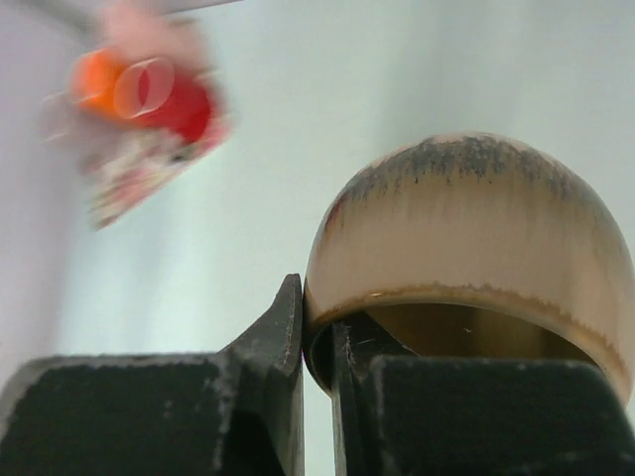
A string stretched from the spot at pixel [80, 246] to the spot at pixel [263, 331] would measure 68.7 cm.
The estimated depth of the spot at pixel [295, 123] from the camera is 45.9 cm.
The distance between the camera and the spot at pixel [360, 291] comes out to 9.7 cm.
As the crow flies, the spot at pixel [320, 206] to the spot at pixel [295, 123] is 10.8 cm.
